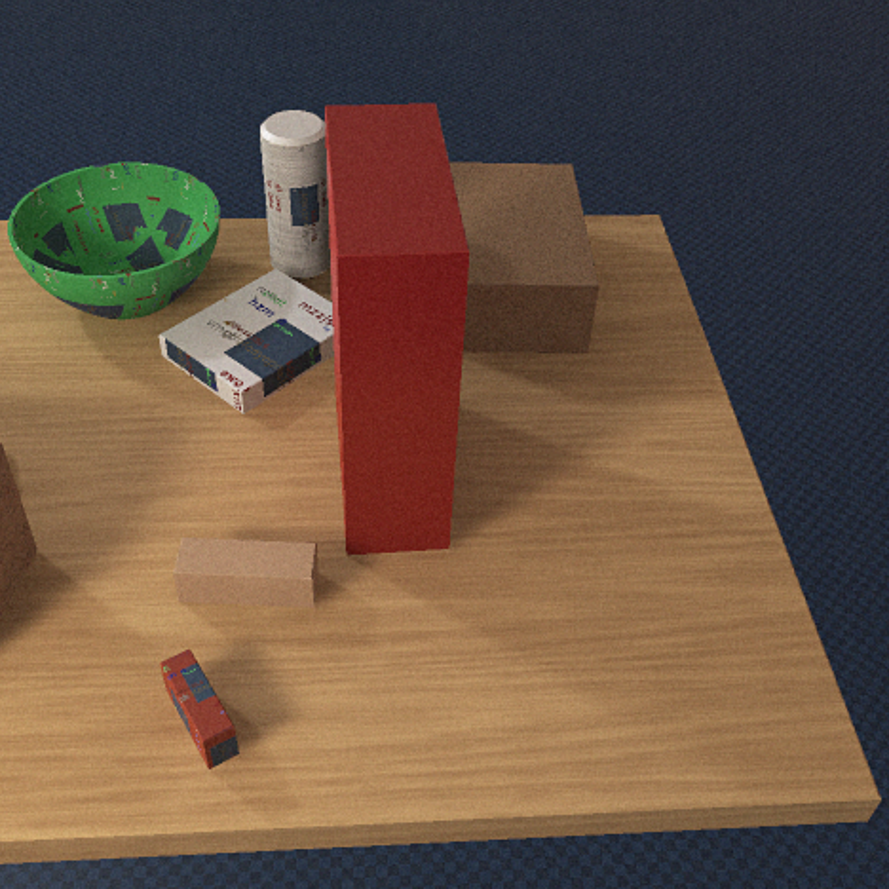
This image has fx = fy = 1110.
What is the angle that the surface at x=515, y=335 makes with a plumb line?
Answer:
about 0°
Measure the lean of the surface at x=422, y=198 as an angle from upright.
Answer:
about 90°
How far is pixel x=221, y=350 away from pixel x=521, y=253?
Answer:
about 24.5 centimeters
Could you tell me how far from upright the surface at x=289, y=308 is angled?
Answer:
about 90°
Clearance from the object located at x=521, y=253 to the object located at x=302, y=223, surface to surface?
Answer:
about 9.8 centimeters
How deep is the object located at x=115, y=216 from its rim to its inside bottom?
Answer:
about 6.9 centimeters
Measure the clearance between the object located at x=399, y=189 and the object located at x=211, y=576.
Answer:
about 2.2 centimeters
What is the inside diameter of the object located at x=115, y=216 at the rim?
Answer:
about 15.7 centimeters
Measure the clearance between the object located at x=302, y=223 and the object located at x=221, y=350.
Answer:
about 1.5 centimeters
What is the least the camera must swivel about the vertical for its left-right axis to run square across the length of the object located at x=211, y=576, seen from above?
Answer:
about 89°
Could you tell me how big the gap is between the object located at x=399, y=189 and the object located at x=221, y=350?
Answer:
about 3.4 centimeters
